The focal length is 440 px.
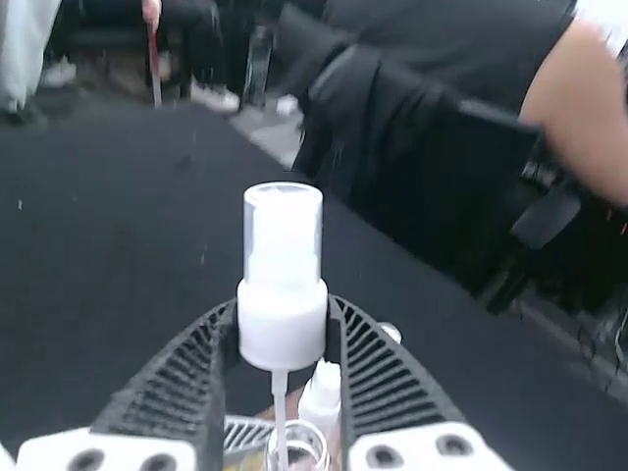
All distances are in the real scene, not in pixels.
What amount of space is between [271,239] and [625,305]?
63.83 inches

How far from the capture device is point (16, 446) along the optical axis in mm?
290

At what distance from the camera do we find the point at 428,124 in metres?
0.587

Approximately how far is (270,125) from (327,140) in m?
1.548

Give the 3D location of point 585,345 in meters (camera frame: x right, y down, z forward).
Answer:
(0.834, 0.348, 1.339)

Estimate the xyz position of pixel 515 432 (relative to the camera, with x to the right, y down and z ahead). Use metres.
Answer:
(0.173, 0.168, 0.370)

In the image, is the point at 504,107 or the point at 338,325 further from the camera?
the point at 504,107

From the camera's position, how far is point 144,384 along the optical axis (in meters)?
0.091

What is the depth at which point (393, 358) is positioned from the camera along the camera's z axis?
0.098m

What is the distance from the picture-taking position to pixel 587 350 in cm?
132.4

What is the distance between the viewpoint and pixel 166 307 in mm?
391

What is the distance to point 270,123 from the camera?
214.9 cm

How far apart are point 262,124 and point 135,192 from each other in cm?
169.2

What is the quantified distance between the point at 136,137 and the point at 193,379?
1.774ft

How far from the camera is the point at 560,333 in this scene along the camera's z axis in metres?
1.364

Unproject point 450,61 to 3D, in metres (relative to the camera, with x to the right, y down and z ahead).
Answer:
(0.184, -0.217, 0.574)

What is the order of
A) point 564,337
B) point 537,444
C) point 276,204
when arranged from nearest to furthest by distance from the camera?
point 276,204, point 537,444, point 564,337

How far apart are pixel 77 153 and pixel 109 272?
0.652ft

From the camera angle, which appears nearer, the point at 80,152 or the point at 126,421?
the point at 126,421

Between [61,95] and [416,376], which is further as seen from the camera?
[61,95]

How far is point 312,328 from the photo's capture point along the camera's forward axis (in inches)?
4.65

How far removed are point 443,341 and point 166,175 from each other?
14.22 inches

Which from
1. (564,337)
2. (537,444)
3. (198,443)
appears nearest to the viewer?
(198,443)
